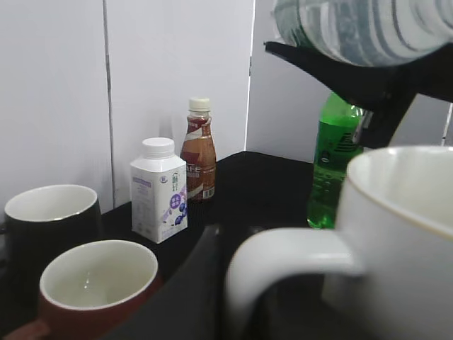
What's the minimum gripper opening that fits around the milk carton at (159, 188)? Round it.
About 3 inches across.
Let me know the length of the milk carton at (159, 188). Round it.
Probably 6 inches.
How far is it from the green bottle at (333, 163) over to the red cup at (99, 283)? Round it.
Straight line: 12 inches.
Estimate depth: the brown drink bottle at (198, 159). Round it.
The depth is 22 inches.
